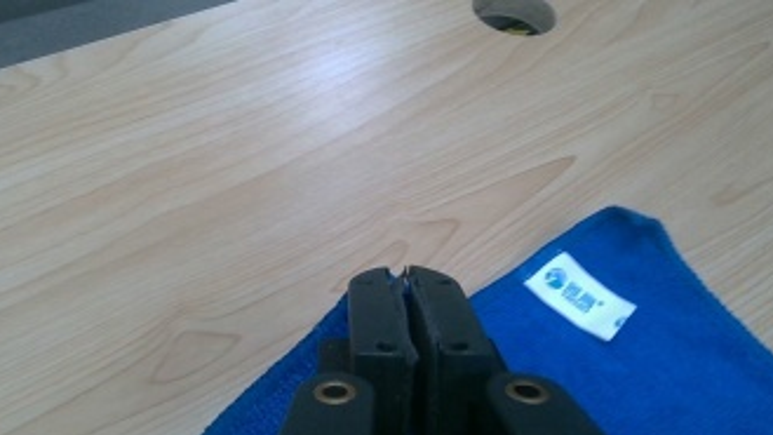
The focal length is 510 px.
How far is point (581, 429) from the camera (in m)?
0.06
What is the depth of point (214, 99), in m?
0.24
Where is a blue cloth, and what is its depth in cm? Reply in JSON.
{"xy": [689, 393], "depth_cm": 17.2}
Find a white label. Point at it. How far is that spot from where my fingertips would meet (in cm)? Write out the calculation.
Where the fingertips would meet: pixel (389, 316), depth ≈ 11.4 cm
White label: pixel (565, 288), depth ≈ 18.9 cm
Forward = object depth - fingertip depth = 18.9 - 11.4 = 7.5 cm
Right of the fingertips ≈ 7.2 cm
Down from the fingertips ≈ -0.5 cm
Straight-line distance = sqrt(forward^2 + right^2 + down^2) = sqrt(7.5^2 + 7.2^2 + (-0.5)^2) = 10.4 cm
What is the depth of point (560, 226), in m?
0.21
